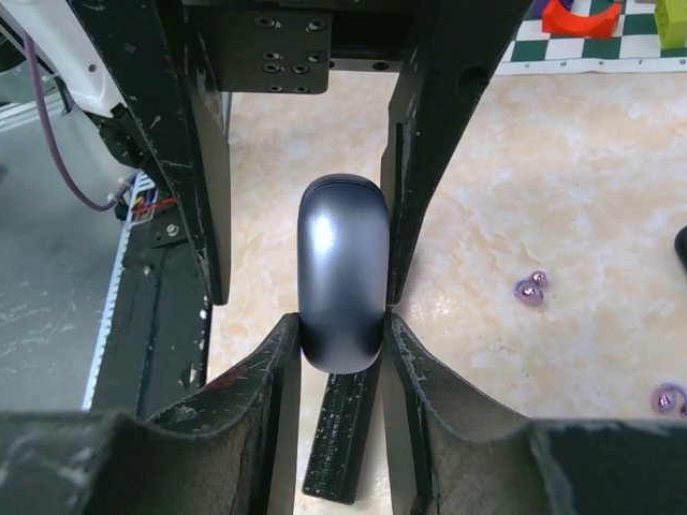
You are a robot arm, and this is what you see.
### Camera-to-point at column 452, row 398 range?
Estimated at 3.2 inches.

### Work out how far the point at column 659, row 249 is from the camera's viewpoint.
That's 14.3 inches.

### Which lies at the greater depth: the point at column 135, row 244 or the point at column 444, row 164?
It's the point at column 135, row 244.

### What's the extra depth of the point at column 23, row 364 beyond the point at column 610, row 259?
My estimate is 5.4 inches.

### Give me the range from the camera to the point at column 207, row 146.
5.3 inches or so.

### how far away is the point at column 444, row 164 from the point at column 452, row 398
The distance is about 2.8 inches.

